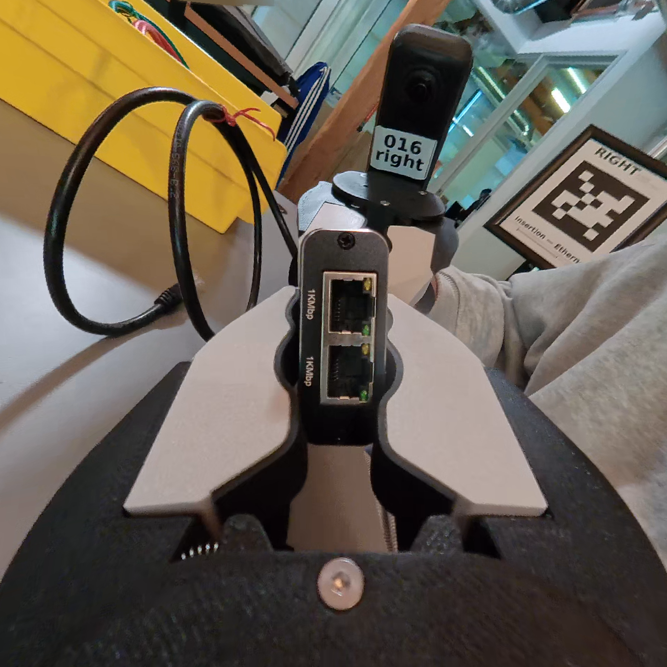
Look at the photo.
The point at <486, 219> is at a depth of 300 centimeters.
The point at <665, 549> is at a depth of 22 centimeters.
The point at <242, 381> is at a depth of 9 centimeters.
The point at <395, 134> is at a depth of 23 centimeters.
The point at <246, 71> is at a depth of 145 centimeters.
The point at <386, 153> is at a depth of 24 centimeters.
